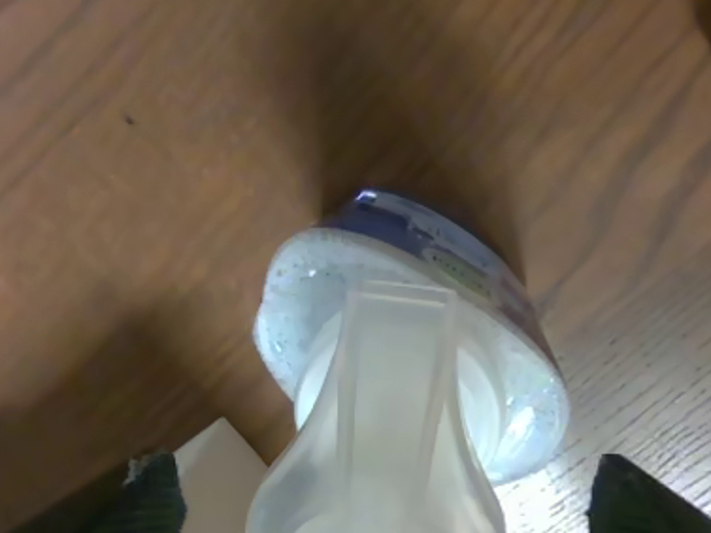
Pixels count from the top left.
For this image, determine the depth of point <140, 2>. (in m)
0.228 meters
How much distance lies between point <227, 151> and point <140, 345>, point to point? (in m)
0.092 meters
What's the distance from my viewpoint to point <427, 25>? (in m)
0.215 meters
How far from the camera would you say point <246, 66> is? (in m)
0.228 meters
What's the straight distance from point <246, 66> over to point <140, 2>? (in m)
0.045 meters
